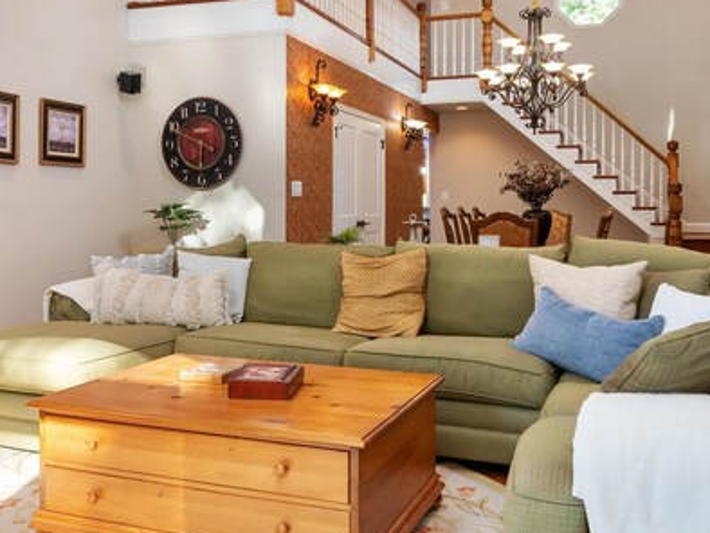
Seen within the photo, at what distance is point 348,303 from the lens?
3.96 meters

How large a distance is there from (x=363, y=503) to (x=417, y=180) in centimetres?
798

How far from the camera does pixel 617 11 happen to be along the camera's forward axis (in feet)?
31.6

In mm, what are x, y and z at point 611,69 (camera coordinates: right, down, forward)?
(3322, -2555, 9695)

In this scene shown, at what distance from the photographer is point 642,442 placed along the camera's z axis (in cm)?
167

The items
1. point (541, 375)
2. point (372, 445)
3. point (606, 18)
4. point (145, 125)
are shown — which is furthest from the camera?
point (606, 18)

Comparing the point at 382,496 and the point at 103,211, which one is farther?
the point at 103,211

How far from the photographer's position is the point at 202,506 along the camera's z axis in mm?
2335

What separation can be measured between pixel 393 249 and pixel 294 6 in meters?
2.73

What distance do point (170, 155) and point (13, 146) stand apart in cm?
142

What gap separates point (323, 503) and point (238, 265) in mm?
2265

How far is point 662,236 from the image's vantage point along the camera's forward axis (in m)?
8.59

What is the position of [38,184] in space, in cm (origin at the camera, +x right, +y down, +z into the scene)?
(-230, -60, 550)

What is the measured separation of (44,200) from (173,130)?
1.29 metres

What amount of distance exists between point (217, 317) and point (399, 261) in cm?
101

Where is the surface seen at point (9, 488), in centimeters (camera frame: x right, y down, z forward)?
(-139, 89, 309)

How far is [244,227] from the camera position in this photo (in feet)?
20.5

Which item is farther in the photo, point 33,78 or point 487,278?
point 33,78

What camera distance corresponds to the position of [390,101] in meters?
8.52

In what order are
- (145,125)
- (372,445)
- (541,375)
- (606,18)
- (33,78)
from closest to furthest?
(372,445) < (541,375) < (33,78) < (145,125) < (606,18)

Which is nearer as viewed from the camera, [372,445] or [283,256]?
[372,445]

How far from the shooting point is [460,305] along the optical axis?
382 centimetres

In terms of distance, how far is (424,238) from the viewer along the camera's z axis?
369 inches
